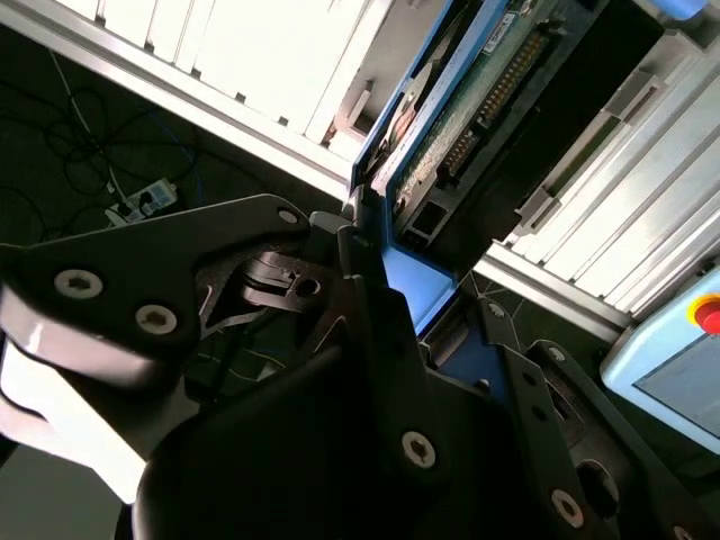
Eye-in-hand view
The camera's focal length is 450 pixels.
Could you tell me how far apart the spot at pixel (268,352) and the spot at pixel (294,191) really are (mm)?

617 mm

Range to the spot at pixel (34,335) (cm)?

6.4 cm

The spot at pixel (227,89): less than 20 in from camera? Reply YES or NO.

YES

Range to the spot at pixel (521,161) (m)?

0.114 m

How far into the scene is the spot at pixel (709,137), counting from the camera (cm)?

36.8 cm

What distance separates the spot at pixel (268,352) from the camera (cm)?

158.7 cm

